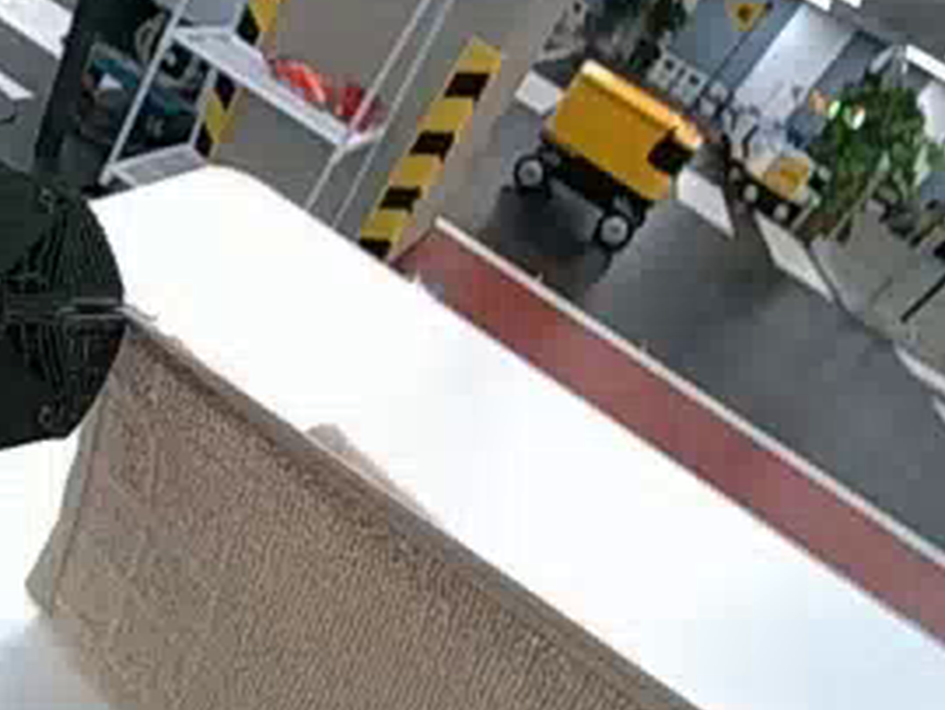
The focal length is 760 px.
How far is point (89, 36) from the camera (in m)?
1.880
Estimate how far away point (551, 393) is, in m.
0.590
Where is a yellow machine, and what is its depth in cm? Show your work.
Pixel: (617, 145)
Edge pixels: (551, 120), (667, 198)
Apparent size = √((667 - 551)² + (198 - 120)²) = 140 px
True size ≈ 72.0 cm
Distance from the camera = focal length · true size / apparent size = 760 · 72.0 / 140 = 390.9 cm
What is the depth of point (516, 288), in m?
3.001
